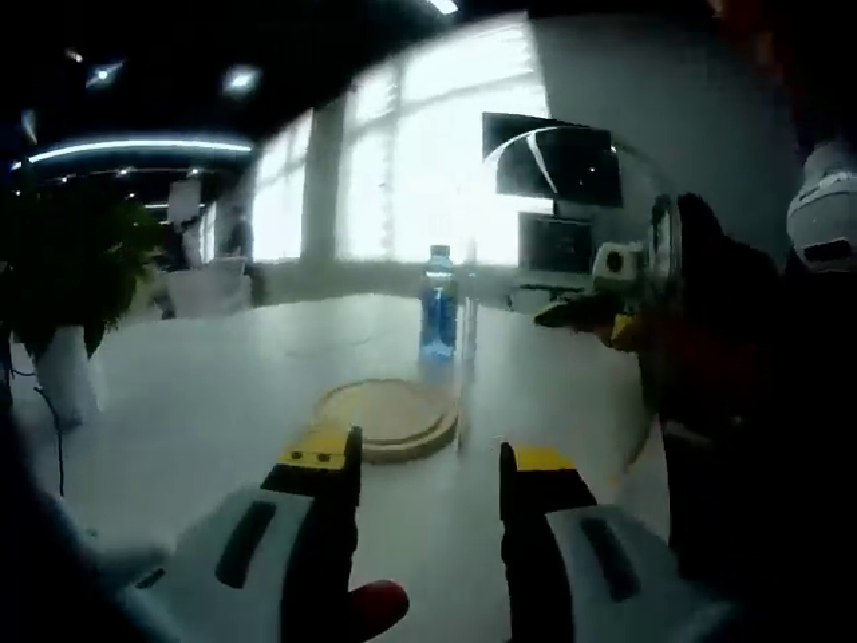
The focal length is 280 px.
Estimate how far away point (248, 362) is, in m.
0.456
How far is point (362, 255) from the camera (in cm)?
217.9
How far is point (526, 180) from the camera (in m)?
1.003
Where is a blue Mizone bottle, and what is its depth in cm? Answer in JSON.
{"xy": [438, 295], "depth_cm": 52.3}
